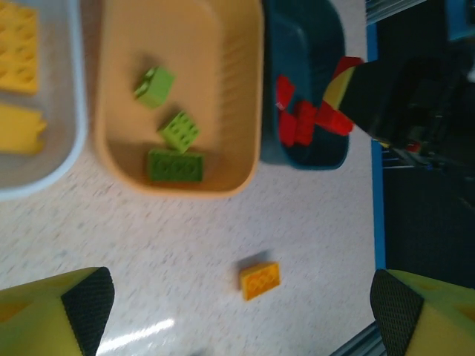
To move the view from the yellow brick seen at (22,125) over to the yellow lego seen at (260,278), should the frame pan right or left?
right
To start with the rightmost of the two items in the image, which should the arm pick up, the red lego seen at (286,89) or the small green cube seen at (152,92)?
the red lego
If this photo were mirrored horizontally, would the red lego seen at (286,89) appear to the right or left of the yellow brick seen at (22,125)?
left
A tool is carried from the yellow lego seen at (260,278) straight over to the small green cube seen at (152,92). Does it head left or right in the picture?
left
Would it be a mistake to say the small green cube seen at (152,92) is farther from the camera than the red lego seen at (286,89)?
yes
